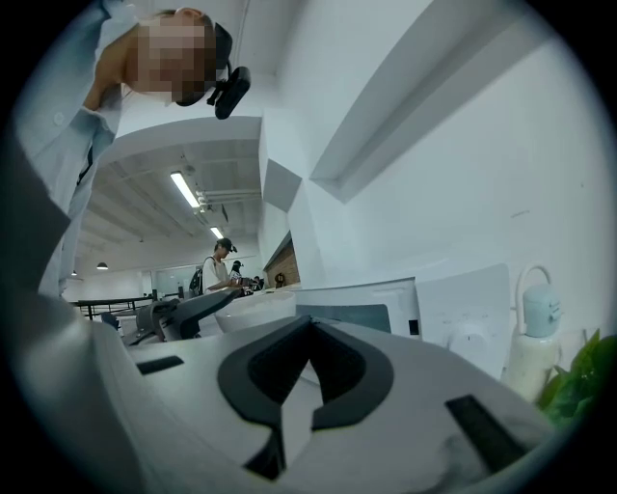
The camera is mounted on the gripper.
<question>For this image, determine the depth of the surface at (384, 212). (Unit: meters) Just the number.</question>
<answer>0.483</answer>
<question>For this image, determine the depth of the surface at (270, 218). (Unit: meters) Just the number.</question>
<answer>2.046</answer>
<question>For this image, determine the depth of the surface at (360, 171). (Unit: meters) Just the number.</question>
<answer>0.553</answer>
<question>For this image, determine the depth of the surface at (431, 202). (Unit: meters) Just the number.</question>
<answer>0.322</answer>
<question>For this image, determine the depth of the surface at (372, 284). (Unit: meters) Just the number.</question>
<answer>0.184</answer>
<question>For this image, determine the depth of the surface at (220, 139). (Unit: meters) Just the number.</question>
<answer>0.864</answer>
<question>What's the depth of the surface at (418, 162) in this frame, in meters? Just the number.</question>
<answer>0.328</answer>
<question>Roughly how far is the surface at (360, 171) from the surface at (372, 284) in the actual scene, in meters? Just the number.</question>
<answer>0.531</answer>
